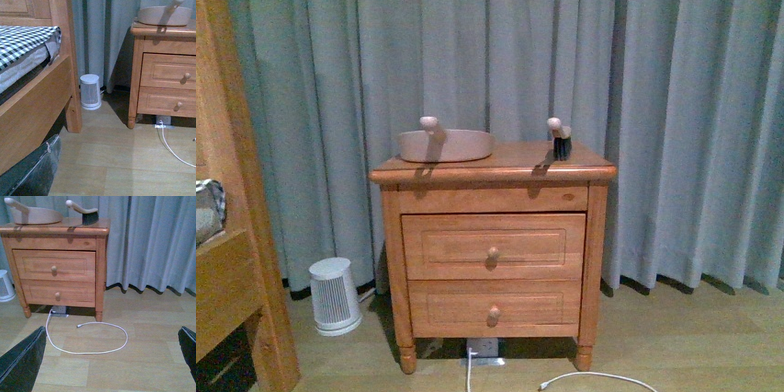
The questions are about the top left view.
### need to line the fingers up with the checked mattress seen at (4, 45), which way, left or right?
left

### Robot, how far forward along the gripper's pointing direction is the checked mattress seen at (4, 45) from your fingertips? (Unit: centimetres)
31.6 centimeters

